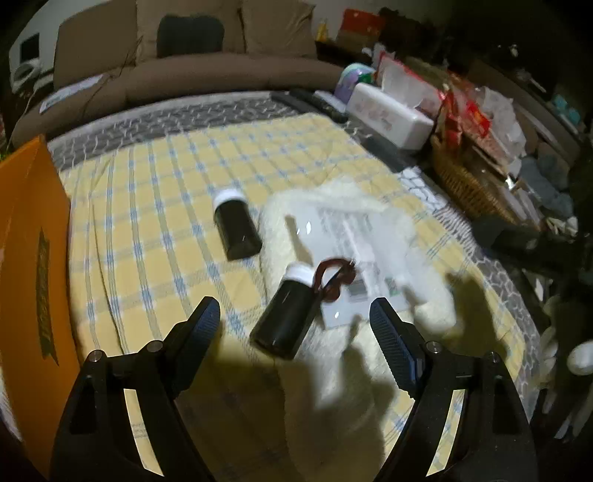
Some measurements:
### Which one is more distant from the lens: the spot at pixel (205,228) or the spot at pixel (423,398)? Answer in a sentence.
Given the spot at pixel (205,228) and the spot at pixel (423,398), the farther one from the lens is the spot at pixel (205,228).

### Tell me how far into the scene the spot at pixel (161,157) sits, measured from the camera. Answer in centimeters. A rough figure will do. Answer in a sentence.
Along the camera's viewing axis, the spot at pixel (161,157) is 24 cm out.

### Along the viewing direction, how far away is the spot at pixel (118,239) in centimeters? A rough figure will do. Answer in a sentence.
Measured from the camera, the spot at pixel (118,239) is 16 cm away.

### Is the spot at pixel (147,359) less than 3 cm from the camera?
No

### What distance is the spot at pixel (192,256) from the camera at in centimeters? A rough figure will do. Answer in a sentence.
The spot at pixel (192,256) is at a depth of 17 cm.

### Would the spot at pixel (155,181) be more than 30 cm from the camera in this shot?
No

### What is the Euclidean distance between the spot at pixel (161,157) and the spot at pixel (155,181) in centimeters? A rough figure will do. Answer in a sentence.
A straight line from the spot at pixel (161,157) to the spot at pixel (155,181) would be 5 cm long.

